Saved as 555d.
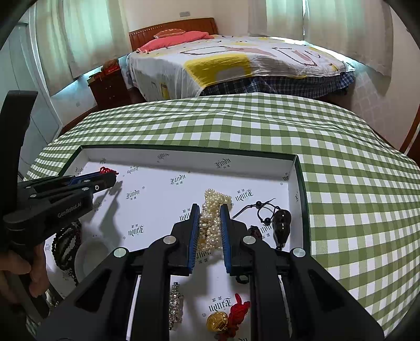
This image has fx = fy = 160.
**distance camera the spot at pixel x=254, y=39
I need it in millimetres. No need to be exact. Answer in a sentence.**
From the viewpoint of this photo, the spot at pixel x=254, y=39 is 1073 mm away.

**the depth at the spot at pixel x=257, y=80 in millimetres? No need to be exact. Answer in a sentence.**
From where the picture was taken, the spot at pixel x=257, y=80 is about 473 mm away.

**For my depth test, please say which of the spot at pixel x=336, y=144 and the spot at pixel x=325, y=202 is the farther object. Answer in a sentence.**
Comparing the spot at pixel x=325, y=202 and the spot at pixel x=336, y=144, the more distant object is the spot at pixel x=336, y=144.

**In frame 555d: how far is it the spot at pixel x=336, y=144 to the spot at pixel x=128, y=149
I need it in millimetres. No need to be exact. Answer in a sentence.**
The spot at pixel x=336, y=144 and the spot at pixel x=128, y=149 sit about 306 mm from each other.

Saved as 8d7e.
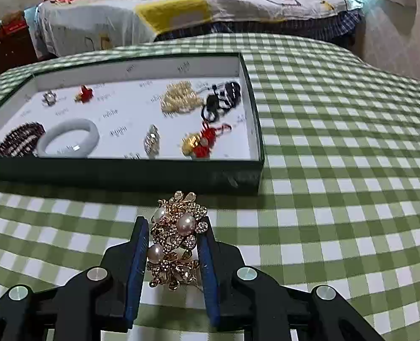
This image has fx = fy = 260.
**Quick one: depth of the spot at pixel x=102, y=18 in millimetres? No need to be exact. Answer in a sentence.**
The depth of the spot at pixel x=102, y=18 is 659 mm.

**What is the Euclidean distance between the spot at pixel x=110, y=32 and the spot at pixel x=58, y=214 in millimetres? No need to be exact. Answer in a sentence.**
The spot at pixel x=58, y=214 lies at a distance from the spot at pixel x=110, y=32 of about 678 mm.

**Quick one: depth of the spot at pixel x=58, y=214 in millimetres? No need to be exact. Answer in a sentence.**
The spot at pixel x=58, y=214 sits 179 mm from the camera.

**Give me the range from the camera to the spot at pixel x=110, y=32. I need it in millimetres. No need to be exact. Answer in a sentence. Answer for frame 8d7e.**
From where the picture was taken, the spot at pixel x=110, y=32 is about 656 mm away.

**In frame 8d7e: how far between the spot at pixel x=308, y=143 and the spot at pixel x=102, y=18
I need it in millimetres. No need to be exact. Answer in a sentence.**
The straight-line distance between the spot at pixel x=308, y=143 and the spot at pixel x=102, y=18 is 747 mm.

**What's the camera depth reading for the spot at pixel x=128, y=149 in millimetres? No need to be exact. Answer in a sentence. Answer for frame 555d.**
Relative to the camera, the spot at pixel x=128, y=149 sits at a depth of 196 mm.

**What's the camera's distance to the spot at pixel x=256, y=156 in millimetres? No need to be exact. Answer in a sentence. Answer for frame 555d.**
The spot at pixel x=256, y=156 sits 158 mm from the camera.

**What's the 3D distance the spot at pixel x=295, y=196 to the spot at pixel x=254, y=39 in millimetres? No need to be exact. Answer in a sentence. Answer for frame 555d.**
A string stretched from the spot at pixel x=295, y=196 to the spot at pixel x=254, y=39 would measure 1554 mm.

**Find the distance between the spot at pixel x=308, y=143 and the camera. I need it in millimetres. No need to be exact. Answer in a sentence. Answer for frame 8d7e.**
From where the picture was taken, the spot at pixel x=308, y=143 is about 236 mm away.

